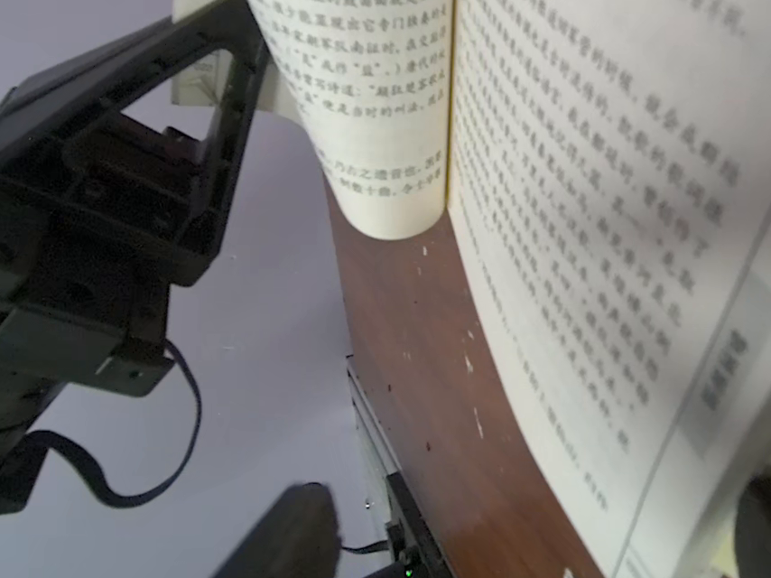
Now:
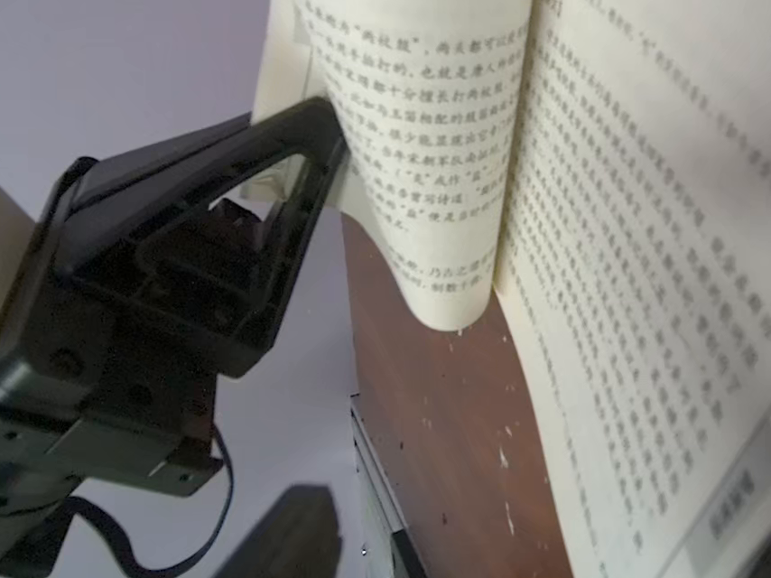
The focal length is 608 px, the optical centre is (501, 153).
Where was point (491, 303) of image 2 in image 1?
[443, 216]
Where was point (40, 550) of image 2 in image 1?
[13, 483]
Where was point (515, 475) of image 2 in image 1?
[479, 378]
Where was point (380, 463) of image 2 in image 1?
[374, 414]
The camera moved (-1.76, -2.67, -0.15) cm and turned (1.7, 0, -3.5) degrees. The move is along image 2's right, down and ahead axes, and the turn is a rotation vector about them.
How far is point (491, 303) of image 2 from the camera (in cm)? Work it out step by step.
Match in image 1: (443, 216)
Lens distortion: small, but non-square pixels can throw off triangulation
Estimated depth ≈ 22.6 cm
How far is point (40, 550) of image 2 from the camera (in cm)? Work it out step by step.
Match in image 1: (13, 483)
Lens distortion: small, but non-square pixels can throw off triangulation
Estimated depth ≈ 23.2 cm
